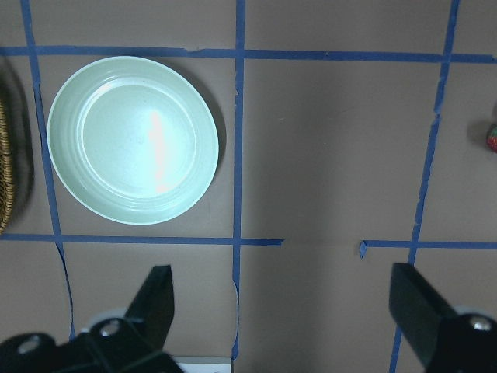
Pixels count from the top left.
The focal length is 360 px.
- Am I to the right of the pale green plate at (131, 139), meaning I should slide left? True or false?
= true
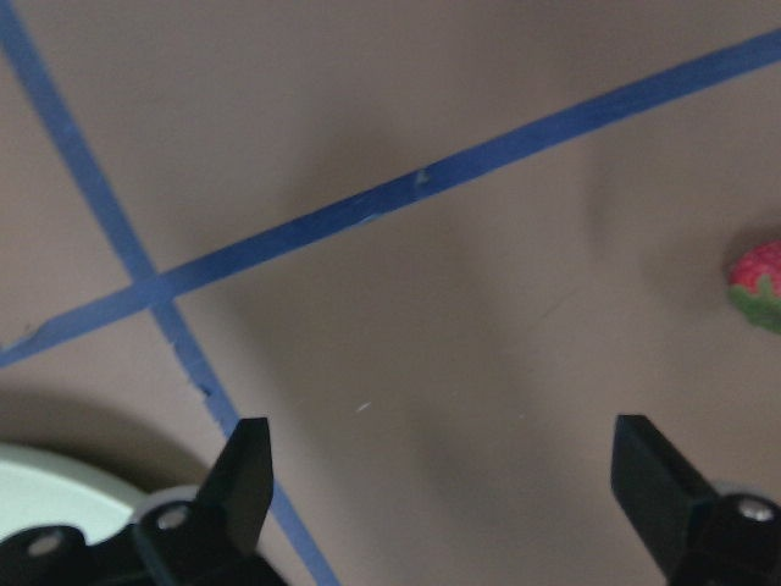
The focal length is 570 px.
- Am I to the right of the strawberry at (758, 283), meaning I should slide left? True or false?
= false
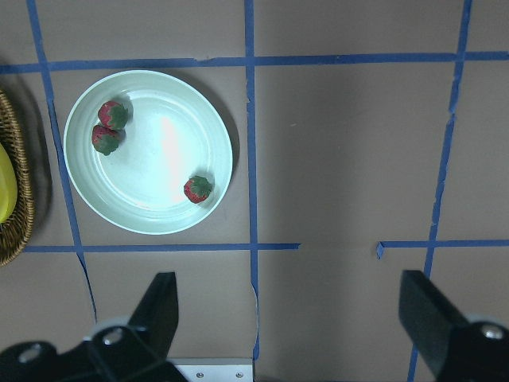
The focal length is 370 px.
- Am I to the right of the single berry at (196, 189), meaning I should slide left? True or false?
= true
